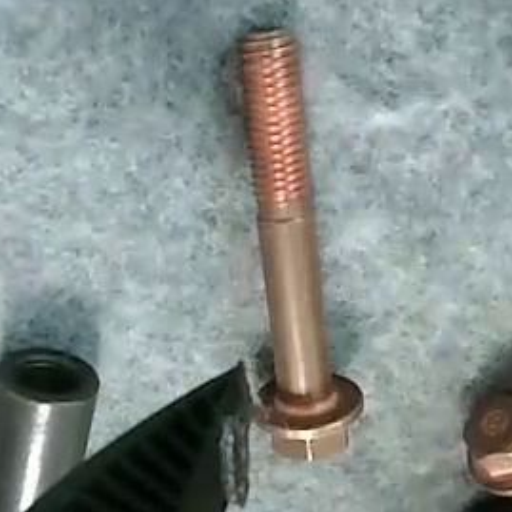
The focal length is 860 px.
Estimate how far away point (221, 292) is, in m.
0.156
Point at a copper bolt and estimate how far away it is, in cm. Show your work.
Pixel: (315, 404)
Edge pixels: (243, 38), (323, 455)
Size in pixels = sqrt((323 - 243)^2 + (455 - 38)^2) = 425 px
Real size: about 7.5 cm
Distance = focal length * real size / size in pixels = 860 * 7.5 / 425 = 15.2 cm
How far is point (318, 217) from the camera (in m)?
0.154
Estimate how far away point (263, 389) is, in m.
0.164
